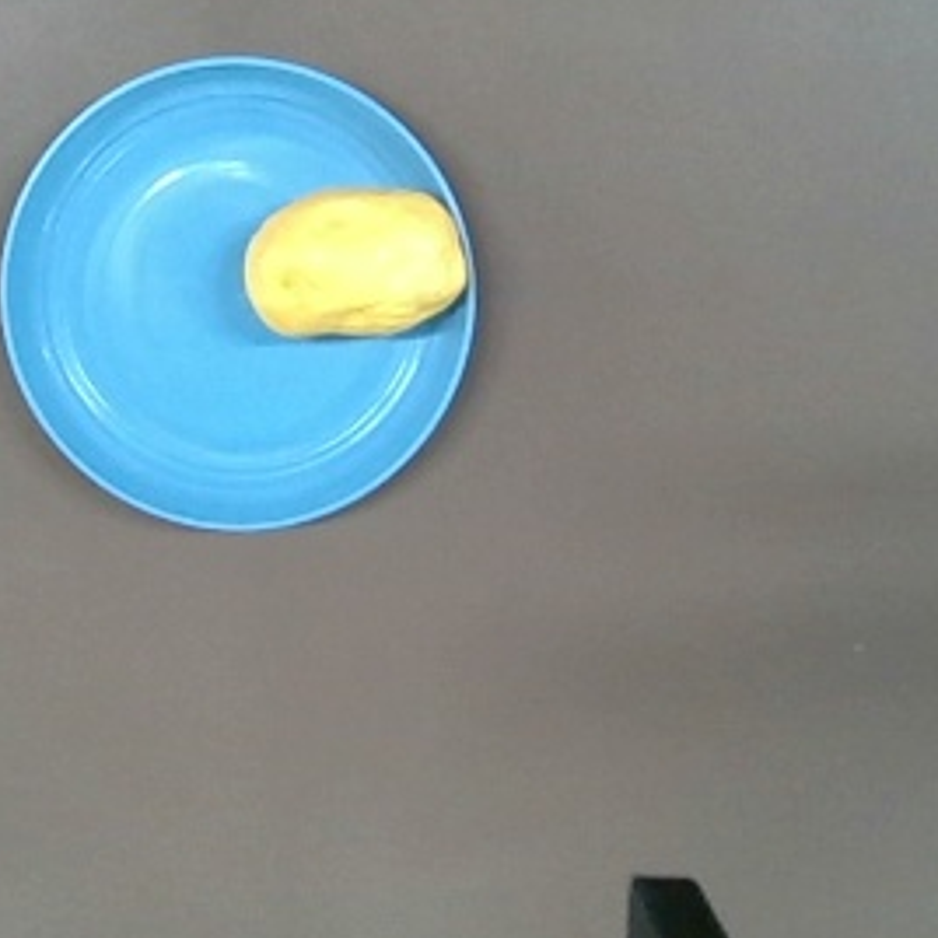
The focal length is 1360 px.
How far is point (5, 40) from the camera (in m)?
0.575
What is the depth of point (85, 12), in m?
0.572
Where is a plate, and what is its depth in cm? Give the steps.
Pixel: (148, 334)
Edges: (238, 57), (238, 530)
Size in the image = 530 − 57 = 473 px
Real size ≈ 20.1 cm
Depth = focal length × real size / size in the image = 1360 × 20.1 / 473 = 57.8 cm
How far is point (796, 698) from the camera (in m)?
0.621
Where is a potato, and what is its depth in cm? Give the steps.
Pixel: (355, 267)
Edges: (246, 264), (467, 264)
Size in the image = 467 − 246 = 221 px
Real size ≈ 9.0 cm
Depth = focal length × real size / size in the image = 1360 × 9.0 / 221 = 55.4 cm
